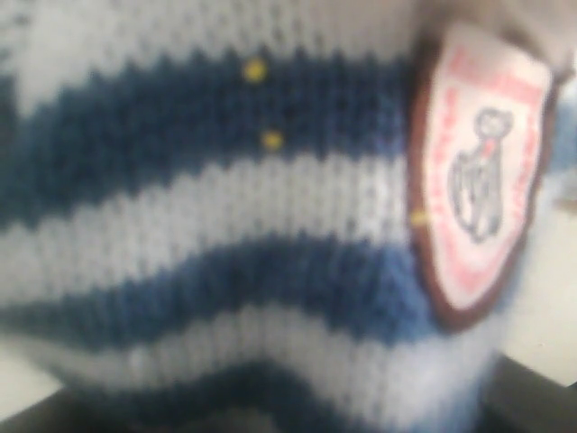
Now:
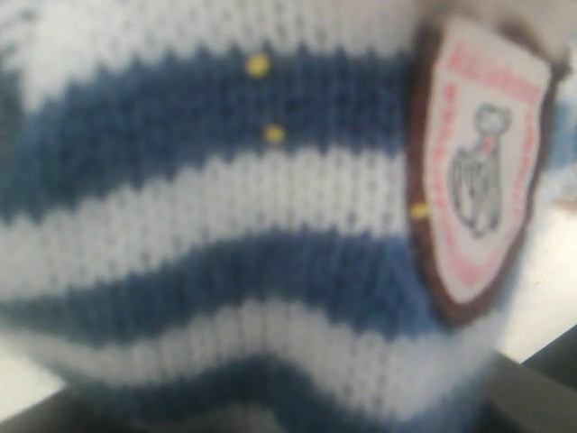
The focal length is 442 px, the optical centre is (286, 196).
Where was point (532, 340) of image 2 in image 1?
[573, 370]
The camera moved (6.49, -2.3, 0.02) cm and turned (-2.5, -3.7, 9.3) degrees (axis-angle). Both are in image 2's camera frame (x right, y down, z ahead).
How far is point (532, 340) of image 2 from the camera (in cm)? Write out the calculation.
Match in image 1: (573, 370)
Lens distortion: small
Corrected for the turn = (573, 370) rotated by (2.5, 3.7, -9.3) degrees = (635, 304)
Shift in x = 635 - 532 = 103 px
Pixels from centre = 635 - 286 = 349 px
Depth = (focal length · move right - pixels from centre · move ahead) / shift = (442 · 6.49 - 349 · 0.02) / 103 = (2868.58 - 6.98) / 103 = 2861.6 / 103 = 27.8 cm
